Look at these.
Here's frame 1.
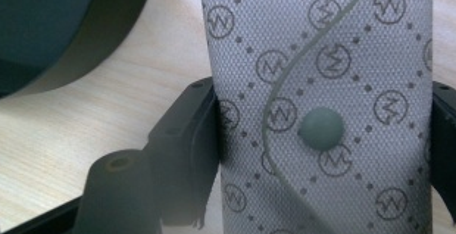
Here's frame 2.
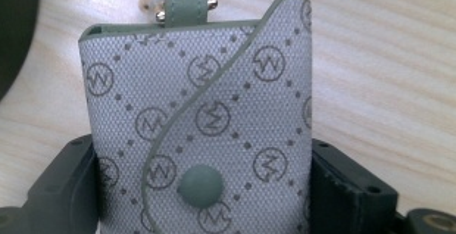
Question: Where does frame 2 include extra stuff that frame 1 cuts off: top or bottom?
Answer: Top

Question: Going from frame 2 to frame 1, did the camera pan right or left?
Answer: Left

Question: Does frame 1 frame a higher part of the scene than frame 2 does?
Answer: No

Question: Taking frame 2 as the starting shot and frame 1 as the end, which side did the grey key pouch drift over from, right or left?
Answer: Left

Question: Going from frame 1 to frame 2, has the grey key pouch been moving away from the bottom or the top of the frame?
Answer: The top

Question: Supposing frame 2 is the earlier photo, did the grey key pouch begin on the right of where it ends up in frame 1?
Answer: No

